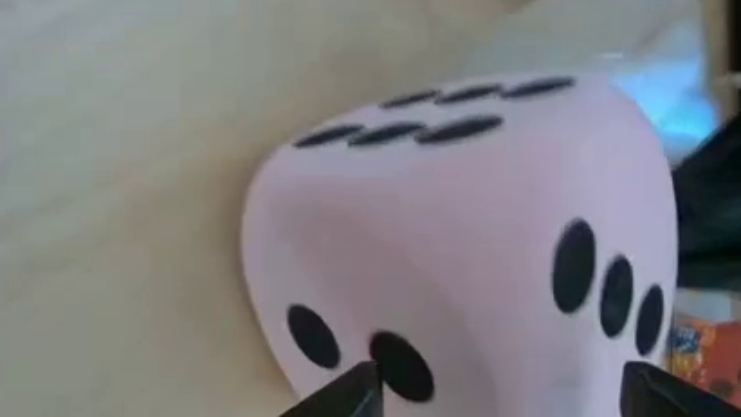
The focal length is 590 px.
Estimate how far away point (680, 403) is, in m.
0.09
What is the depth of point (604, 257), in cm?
11.0
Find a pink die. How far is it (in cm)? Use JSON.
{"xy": [460, 237], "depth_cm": 9.6}
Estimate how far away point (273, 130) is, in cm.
14.6
